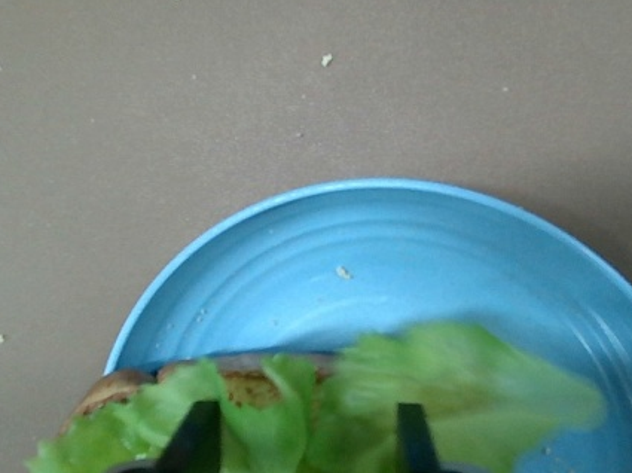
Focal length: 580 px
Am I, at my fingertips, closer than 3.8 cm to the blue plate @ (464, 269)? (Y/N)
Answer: N
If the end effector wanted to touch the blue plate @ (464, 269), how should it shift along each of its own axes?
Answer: right by 4.9 cm, up by 4.3 cm, forward by 2.7 cm
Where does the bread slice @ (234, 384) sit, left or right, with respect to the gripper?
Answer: left
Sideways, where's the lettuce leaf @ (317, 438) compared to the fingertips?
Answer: right by 0.2 cm
